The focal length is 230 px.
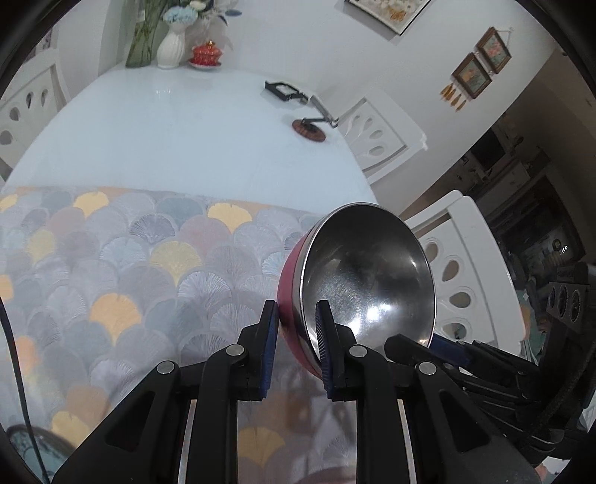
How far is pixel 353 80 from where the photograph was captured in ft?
2.38

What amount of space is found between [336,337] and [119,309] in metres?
0.21

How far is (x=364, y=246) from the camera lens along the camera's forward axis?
0.17 m

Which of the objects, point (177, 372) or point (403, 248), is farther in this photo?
point (403, 248)

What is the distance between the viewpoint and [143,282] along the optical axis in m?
0.19

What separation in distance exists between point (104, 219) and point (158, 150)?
0.16 meters

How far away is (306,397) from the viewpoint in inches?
8.01

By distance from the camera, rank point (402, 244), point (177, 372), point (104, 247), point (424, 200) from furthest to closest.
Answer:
point (424, 200) → point (104, 247) → point (402, 244) → point (177, 372)

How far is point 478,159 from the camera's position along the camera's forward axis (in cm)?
286.3

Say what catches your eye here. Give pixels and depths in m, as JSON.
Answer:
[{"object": "patterned mat", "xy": [123, 268], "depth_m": 0.187}]

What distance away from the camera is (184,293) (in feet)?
0.68

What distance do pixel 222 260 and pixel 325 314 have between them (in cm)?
17.1

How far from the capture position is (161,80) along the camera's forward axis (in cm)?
40.9

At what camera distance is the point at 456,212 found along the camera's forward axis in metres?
0.38

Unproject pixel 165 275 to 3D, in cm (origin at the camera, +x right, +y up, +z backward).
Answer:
(-13.4, -2.8, -20.7)

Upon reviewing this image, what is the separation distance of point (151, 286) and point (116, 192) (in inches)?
5.49

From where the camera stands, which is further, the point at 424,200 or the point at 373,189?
the point at 424,200

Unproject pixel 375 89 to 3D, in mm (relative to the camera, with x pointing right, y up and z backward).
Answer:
(274, 543, -607)
